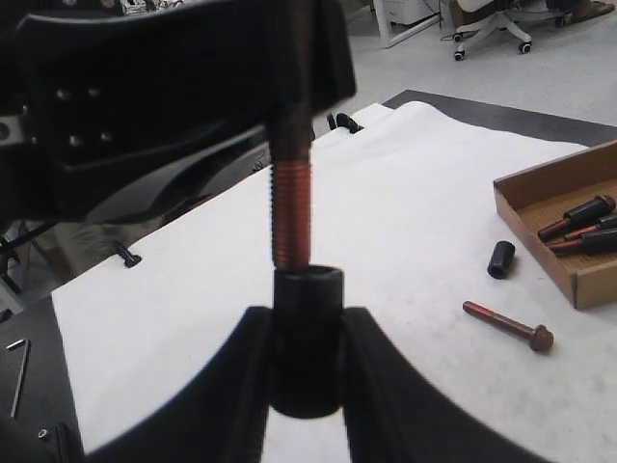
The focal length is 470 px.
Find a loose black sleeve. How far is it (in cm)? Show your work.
Pixel: (500, 258)
Endpoints: (495, 277), (508, 241)
Apparent span = sqrt((508 - 495)**2 + (277 - 241)**2) = 38 px
Physical span ~ 3.7 cm
Distance = focal length * physical span / apparent span = 470 * 3.7 / 38 = 45.8 cm
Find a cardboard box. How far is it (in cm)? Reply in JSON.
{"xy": [541, 255], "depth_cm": 41.3}
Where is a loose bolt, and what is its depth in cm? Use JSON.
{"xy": [508, 325], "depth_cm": 37.7}
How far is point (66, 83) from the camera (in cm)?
11.9
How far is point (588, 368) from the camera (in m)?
0.337
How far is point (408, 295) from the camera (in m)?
0.448
